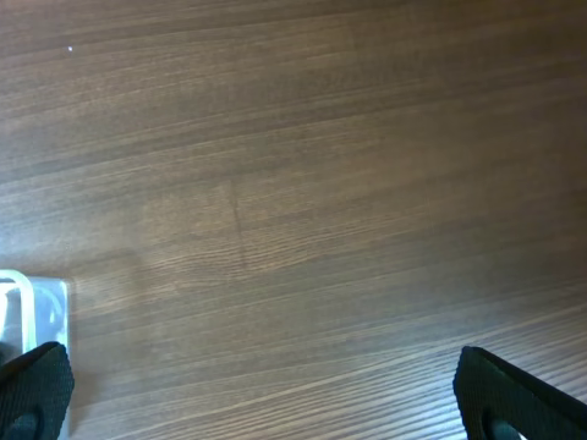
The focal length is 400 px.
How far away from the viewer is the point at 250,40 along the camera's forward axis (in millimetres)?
432

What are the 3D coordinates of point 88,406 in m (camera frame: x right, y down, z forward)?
(-0.199, 0.181, 0.370)

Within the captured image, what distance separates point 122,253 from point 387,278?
0.273 meters

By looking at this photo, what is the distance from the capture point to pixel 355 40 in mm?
448

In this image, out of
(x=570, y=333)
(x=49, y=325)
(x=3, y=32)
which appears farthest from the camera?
(x=570, y=333)

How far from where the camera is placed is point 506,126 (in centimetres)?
46.0

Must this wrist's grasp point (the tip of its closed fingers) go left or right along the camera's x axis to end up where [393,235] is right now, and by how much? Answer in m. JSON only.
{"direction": "right", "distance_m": 0.112}

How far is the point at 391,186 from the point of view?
17.10 inches

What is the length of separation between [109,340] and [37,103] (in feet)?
0.845

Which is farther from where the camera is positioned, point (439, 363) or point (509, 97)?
point (509, 97)

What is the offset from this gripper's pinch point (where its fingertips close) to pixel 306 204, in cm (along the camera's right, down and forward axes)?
(2.0, -5.1, 32.5)

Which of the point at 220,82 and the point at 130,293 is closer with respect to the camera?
the point at 130,293

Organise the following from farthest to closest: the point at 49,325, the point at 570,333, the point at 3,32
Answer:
the point at 570,333 → the point at 3,32 → the point at 49,325

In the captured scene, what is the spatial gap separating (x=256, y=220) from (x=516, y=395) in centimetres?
34.6

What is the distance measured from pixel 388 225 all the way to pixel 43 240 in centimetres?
35.5

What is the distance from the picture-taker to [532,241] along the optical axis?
1.471ft

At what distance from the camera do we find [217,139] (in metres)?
0.415

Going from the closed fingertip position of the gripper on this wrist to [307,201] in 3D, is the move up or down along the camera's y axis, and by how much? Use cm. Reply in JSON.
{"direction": "up", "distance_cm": 5.5}

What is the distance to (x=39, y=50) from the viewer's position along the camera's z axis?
40.1 cm

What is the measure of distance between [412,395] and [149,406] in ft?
0.865

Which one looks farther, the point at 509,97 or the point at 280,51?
the point at 509,97

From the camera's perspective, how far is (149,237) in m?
0.395

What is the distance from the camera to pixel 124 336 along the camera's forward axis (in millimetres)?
381

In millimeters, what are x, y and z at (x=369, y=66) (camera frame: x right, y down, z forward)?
(84, -171, 447)

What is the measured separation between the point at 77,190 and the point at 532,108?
1.662ft

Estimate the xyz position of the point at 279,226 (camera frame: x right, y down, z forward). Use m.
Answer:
(-0.015, 0.007, 0.414)

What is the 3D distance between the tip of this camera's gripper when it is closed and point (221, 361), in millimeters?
322
